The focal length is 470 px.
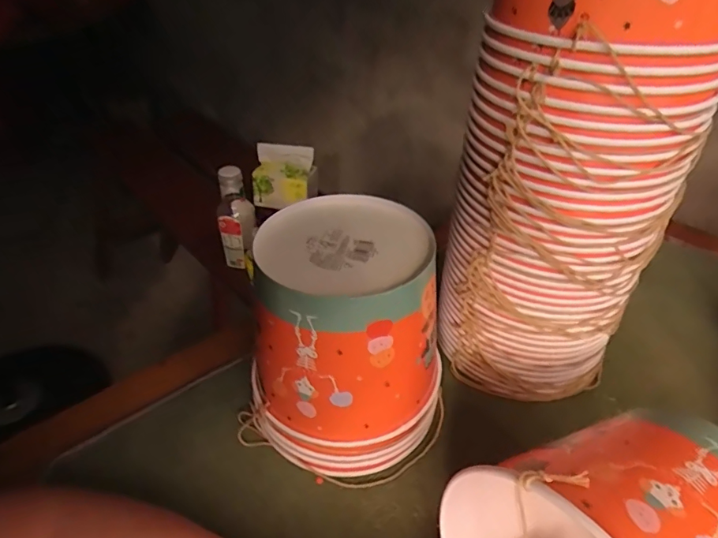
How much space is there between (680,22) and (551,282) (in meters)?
0.182

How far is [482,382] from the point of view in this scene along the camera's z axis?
45.4 cm

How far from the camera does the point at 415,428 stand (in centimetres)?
38.5

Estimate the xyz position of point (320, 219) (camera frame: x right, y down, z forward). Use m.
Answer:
(-0.030, -0.038, 0.368)

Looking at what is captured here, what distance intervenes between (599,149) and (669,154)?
4.7 cm

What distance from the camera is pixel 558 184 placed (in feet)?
1.043

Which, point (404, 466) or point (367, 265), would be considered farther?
point (404, 466)

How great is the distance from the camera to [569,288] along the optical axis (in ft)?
1.203

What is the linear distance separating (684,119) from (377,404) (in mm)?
274

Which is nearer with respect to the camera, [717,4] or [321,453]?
[717,4]

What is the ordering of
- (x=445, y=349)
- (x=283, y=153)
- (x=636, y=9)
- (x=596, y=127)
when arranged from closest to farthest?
1. (x=636, y=9)
2. (x=596, y=127)
3. (x=445, y=349)
4. (x=283, y=153)

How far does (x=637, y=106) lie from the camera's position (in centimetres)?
27.9

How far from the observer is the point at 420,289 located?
0.312 meters

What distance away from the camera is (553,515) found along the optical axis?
34.1cm

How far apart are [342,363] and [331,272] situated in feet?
0.205

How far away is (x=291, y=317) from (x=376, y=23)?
941mm

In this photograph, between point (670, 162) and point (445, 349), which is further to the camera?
point (445, 349)

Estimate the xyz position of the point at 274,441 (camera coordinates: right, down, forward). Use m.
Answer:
(-0.068, 0.140, 0.385)

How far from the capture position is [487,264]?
1.260 ft

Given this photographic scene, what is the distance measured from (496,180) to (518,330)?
0.135 metres

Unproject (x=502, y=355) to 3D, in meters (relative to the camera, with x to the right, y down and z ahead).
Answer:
(0.129, 0.078, 0.426)

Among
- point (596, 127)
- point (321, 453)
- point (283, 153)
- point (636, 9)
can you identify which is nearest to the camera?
point (636, 9)

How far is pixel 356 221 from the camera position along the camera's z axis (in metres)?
0.368
